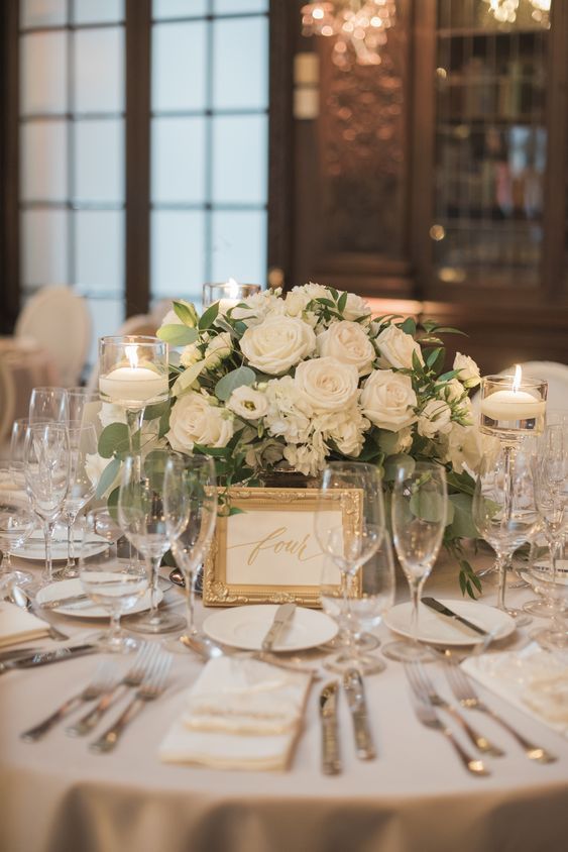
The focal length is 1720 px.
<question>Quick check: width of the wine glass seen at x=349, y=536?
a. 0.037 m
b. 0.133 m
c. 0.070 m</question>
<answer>c</answer>
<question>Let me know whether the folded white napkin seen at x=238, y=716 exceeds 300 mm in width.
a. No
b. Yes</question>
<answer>a</answer>
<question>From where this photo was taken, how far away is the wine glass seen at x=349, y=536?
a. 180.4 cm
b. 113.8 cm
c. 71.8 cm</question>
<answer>a</answer>
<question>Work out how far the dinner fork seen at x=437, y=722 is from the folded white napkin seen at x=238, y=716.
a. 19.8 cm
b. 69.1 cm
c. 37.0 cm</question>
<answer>a</answer>
